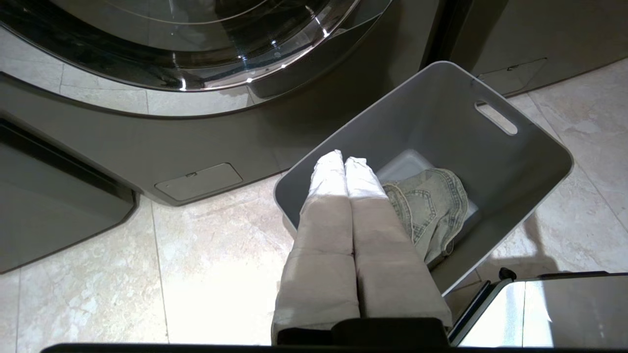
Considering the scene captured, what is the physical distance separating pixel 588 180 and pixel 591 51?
0.960 ft

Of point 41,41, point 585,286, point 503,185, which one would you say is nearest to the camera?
point 41,41

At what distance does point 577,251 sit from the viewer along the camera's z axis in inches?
26.43

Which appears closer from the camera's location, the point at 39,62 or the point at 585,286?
the point at 39,62

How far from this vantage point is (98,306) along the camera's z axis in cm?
69.8

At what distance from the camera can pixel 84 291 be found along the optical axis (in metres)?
0.715

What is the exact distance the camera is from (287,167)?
755mm

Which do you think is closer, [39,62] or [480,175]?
[39,62]

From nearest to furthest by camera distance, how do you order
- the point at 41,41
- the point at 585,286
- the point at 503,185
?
the point at 41,41
the point at 585,286
the point at 503,185

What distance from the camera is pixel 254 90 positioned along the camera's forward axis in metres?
0.461

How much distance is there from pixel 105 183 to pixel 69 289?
0.285 metres

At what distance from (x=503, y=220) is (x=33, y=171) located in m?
0.746

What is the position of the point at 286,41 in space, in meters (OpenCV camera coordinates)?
(-0.038, -0.189, 0.430)

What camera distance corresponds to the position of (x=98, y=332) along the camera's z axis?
2.227 feet

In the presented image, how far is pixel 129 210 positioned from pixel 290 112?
1.525 feet

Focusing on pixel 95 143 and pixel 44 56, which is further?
pixel 95 143

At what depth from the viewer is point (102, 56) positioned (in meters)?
0.359

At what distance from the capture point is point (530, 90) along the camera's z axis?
0.814 meters

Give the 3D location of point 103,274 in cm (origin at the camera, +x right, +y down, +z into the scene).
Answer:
(-48.5, 21.4, 72.9)

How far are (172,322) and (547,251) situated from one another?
2.661 feet

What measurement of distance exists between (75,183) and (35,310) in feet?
1.210

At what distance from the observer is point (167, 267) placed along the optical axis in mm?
719

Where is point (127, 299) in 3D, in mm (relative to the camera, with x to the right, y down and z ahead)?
(-412, 259, 699)
